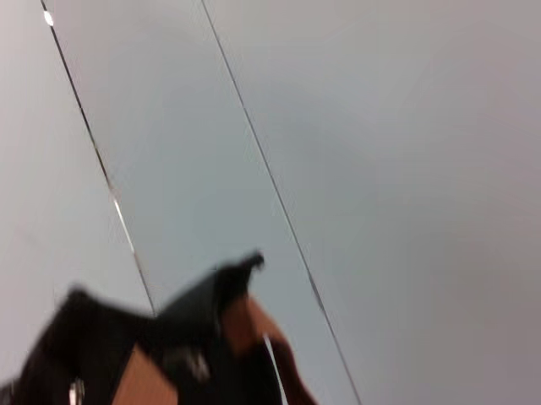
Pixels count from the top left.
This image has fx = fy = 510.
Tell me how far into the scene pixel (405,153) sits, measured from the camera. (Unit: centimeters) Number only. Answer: 57.0
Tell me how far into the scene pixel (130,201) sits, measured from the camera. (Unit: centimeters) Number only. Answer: 90.5
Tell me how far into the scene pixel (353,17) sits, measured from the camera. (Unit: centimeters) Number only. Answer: 58.8
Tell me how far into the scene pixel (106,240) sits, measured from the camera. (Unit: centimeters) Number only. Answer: 91.7
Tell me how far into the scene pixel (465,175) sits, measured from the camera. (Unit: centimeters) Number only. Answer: 53.0
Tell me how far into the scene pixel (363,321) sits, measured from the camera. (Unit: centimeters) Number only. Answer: 63.3
